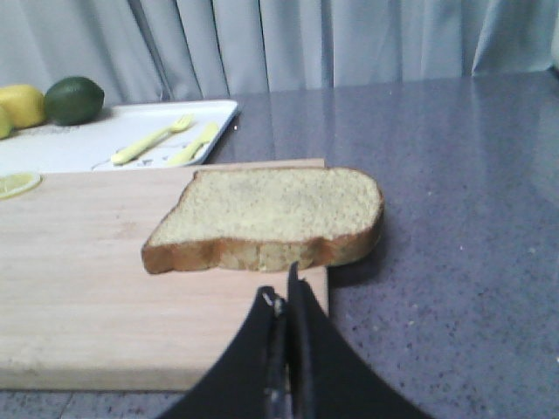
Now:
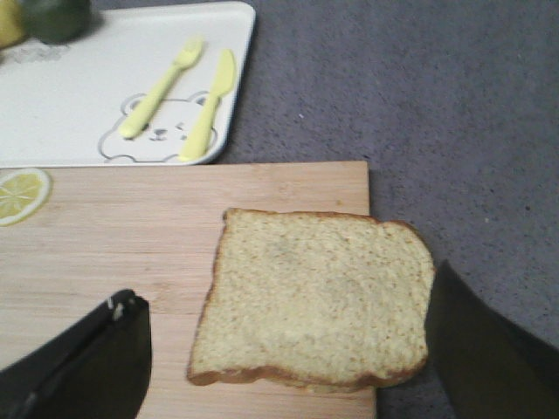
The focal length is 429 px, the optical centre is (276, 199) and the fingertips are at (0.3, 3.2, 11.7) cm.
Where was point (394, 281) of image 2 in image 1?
[342, 194]
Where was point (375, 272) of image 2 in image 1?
[325, 190]
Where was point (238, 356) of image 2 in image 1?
[195, 235]
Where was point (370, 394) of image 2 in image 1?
[322, 272]
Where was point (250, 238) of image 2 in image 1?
[216, 182]
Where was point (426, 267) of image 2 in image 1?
[370, 187]
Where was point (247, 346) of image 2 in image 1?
[204, 230]
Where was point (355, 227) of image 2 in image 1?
[310, 172]
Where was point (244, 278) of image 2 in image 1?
[208, 199]
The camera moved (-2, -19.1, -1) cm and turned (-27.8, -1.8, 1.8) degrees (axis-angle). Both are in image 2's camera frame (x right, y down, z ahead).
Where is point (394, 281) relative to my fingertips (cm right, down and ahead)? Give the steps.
Match in image 1: (342, 194)
Lens distortion: small
With the camera's turn undone = (342, 194) rotated by (27.8, 1.8, -1.8) degrees = (362, -37)
Shift in y = -37 - 281 = -318 px
Pixels from centre = -37 - 199 = -236 px
Depth = (focal length × move down - pixels from centre × move ahead) / shift = (429 × (-19.1) - (-236) × (-1)) / (-318) = (-8193.9 - 236) / (-318) = -8429.9 / (-318) = 26.5 cm
Right of the camera = (x - centre x) × depth / focal length = (394 - 276) × 26.5 / 429 = 7.3 cm
Down from the camera = (y - centre y) × depth / focal length = (281 - 199) × 26.5 / 429 = 5.1 cm
Offset = (right, down, depth) - fingertips = (7.3, 5.1, 26.5) - (0.3, 3.2, 11.7) = (7.0, 1.9, 14.8) cm
Between the fingers? no
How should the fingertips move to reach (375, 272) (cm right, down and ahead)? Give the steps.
Match in image 1: (325, 190)
Lens distortion: small
With the camera's turn undone = (325, 190) rotated by (27.8, 1.8, -1.8) degrees = (343, -42)
Shift in y = -42 - 272 = -314 px
Pixels from centre = -42 - 199 = -241 px
Depth = (focal length × move down - pixels from centre × move ahead) / shift = (429 × (-19.1) - (-241) × (-1)) / (-314) = (-8193.9 - 241) / (-314) = -8434.9 / (-314) = 26.9 cm
Right of the camera = (x - centre x) × depth / focal length = (375 - 276) × 26.9 / 429 = 6.2 cm
Down from the camera = (y - centre y) × depth / focal length = (272 - 199) × 26.9 / 429 = 4.6 cm
Offset = (right, down, depth) - fingertips = (6.2, 4.6, 26.9) - (0.3, 3.2, 11.7) = (5.9, 1.4, 15.2) cm
Between the fingers? no
